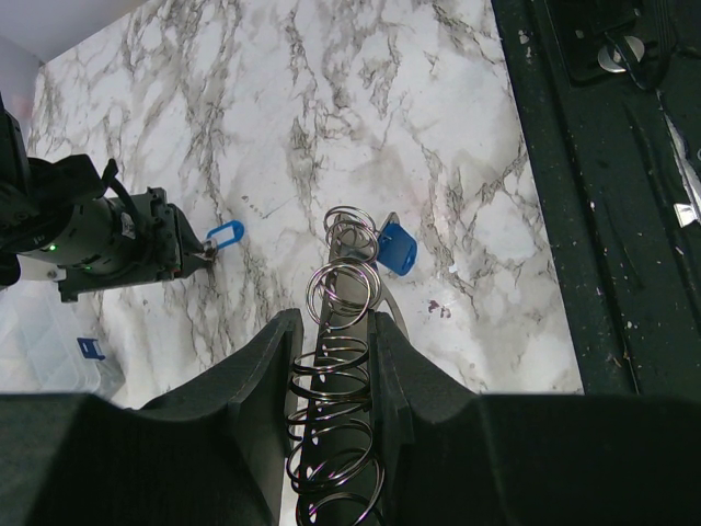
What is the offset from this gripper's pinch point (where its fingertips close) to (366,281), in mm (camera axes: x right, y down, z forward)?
(11, -14, 18)

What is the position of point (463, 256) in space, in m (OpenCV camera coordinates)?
(0.087, -0.009, 0.339)

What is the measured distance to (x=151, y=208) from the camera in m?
0.353

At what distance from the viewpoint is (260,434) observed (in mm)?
79

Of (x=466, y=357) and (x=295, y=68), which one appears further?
(x=295, y=68)

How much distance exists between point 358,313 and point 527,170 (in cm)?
24.1

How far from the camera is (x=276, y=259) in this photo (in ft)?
1.364

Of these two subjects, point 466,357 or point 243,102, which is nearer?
point 466,357

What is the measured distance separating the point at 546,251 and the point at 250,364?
276mm

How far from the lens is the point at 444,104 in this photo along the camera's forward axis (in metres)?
0.378

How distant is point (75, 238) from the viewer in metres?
0.262

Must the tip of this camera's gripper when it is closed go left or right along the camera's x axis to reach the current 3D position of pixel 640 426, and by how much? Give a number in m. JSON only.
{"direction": "right", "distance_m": 0.028}

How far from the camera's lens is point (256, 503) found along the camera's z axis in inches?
3.05

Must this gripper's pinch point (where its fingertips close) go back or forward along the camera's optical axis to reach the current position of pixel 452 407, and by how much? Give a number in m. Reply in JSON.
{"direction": "back", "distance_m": 0.079}

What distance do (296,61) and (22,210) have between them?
0.332m

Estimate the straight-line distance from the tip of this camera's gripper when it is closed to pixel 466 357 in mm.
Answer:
200

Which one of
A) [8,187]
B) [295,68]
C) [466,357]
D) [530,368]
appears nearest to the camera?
[8,187]

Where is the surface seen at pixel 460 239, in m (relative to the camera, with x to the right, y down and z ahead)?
(0.085, -0.023, 0.343)

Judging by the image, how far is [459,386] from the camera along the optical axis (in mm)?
84

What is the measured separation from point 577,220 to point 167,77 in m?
0.525

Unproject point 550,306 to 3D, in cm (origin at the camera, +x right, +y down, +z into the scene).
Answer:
(14.0, 2.7, 30.5)

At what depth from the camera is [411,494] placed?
0.201ft

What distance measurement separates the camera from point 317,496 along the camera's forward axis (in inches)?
4.74

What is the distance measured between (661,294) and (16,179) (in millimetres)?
384

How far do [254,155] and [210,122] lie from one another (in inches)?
3.55

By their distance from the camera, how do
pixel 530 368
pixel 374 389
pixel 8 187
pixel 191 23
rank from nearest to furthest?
1. pixel 374 389
2. pixel 8 187
3. pixel 530 368
4. pixel 191 23

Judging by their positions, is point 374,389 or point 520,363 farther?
point 520,363
